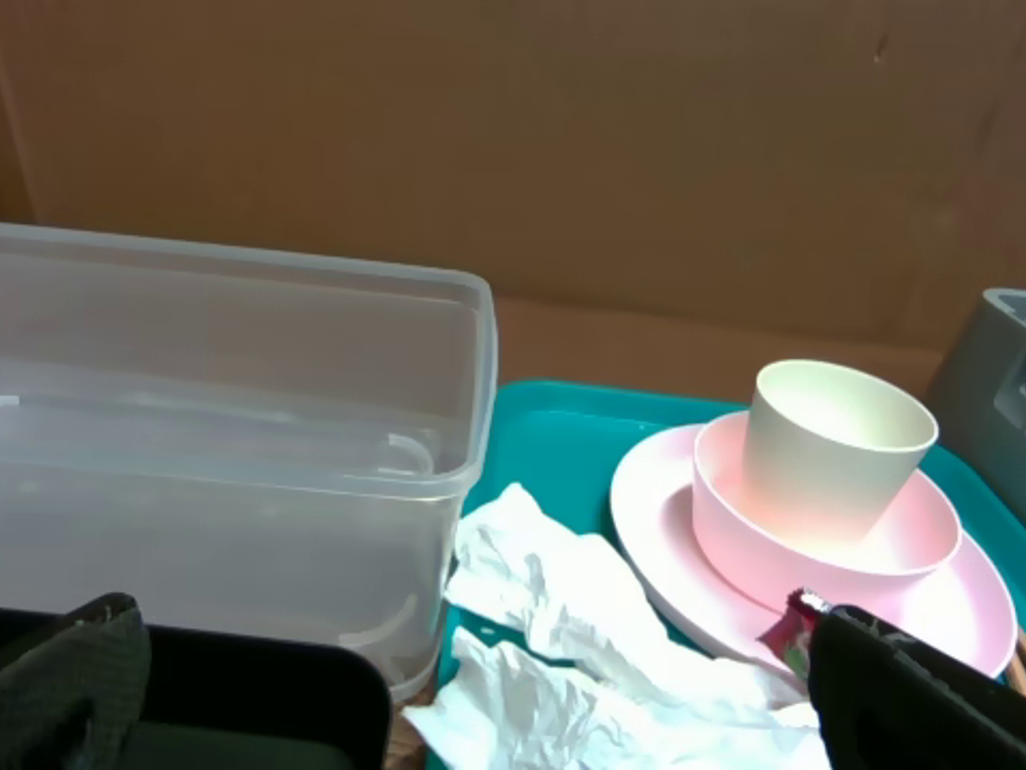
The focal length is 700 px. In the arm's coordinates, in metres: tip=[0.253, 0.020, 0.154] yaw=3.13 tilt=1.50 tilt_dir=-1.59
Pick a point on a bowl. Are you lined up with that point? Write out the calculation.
Bowl: pixel (759, 550)
Spot straight below the gripper: below the image
Gap right in the image: about 0.133 m
Gap up in the image: about 0.155 m
Image right, in the arm's axes = (cos(yaw), sin(yaw)) = (cos(3.13), sin(3.13)) = (-1.000, 0.012)
Image up, in the arm's axes = (-sin(yaw), cos(yaw)) = (-0.012, -1.000)
Move = gap right * image right + gap up * image up = 0.133 * (-1.000, 0.012) + 0.155 * (-0.012, -1.000) = (-0.135, -0.153) m
Goal = tip + move = (0.253, 0.020) + (-0.135, -0.153) = (0.118, -0.133) m
Distance to move = sqrt((-0.135)^2 + (-0.153)^2) = 0.204 m
Lined up (within 0.02 m)? 0.204 >= 0.02, so no
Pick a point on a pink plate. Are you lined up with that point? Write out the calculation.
Pink plate: pixel (655, 533)
Spot straight below the gripper: below the image
Gap right in the image: about 0.105 m
Gap up in the image: about 0.197 m
Image right, in the arm's axes = (cos(yaw), sin(yaw)) = (cos(3.13), sin(3.13)) = (-1.000, 0.012)
Image up, in the arm's axes = (-sin(yaw), cos(yaw)) = (-0.012, -1.000)
Move = gap right * image right + gap up * image up = 0.105 * (-1.000, 0.012) + 0.197 * (-0.012, -1.000) = (-0.107, -0.196) m
Goal = tip + move = (0.253, 0.020) + (-0.107, -0.196) = (0.146, -0.176) m
Distance to move = sqrt((-0.107)^2 + (-0.196)^2) = 0.223 m
Lined up (within 0.02 m)? 0.223 >= 0.02, so no
